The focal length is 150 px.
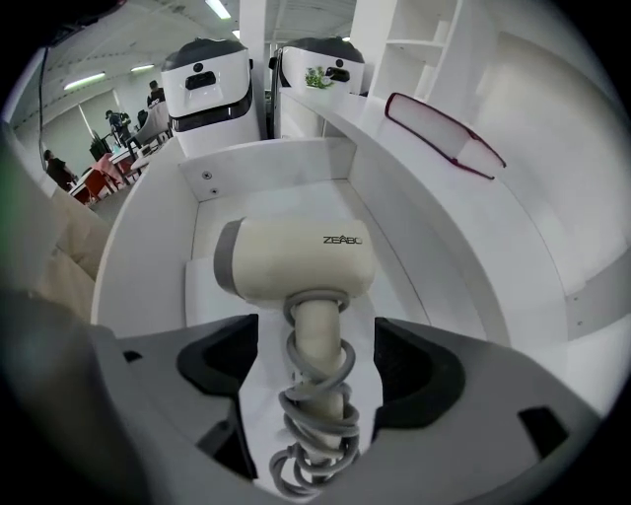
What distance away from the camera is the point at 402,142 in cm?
12.7

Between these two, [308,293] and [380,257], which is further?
[380,257]

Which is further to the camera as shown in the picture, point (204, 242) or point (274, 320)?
point (204, 242)

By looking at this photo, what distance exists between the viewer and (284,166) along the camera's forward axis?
22.5 centimetres

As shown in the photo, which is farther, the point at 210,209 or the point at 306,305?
the point at 210,209

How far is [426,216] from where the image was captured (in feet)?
0.275

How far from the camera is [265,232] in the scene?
92 millimetres

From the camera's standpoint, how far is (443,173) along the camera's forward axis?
0.107 metres

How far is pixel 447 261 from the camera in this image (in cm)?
13.0

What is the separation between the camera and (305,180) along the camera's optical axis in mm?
260

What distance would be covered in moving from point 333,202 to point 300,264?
189 mm

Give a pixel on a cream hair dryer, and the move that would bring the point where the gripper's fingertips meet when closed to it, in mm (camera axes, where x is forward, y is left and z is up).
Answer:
(296, 260), offset (-19, 4, 45)

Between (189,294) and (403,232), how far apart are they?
280 mm

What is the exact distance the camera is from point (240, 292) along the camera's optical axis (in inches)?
3.47

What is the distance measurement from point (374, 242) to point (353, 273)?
145 mm

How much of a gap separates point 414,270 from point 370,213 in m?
0.120

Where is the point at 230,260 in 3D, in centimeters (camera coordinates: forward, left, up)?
(8.3, 5.2, -0.8)

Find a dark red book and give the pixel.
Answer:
(443, 133)

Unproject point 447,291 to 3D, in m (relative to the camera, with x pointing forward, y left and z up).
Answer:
(0.133, -0.151, -0.050)

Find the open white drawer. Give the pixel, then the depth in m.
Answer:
(267,162), 0.210 m
